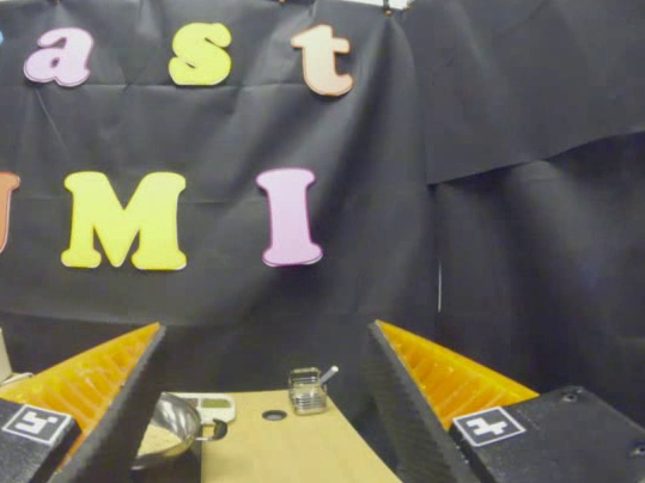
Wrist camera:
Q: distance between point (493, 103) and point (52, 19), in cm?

147.8 cm

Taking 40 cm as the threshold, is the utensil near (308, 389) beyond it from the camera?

yep

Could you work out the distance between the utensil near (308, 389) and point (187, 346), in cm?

37.5 cm

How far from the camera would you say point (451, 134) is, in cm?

101.7 cm

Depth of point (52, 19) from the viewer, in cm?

89.0 cm

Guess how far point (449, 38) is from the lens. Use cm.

98.0 cm

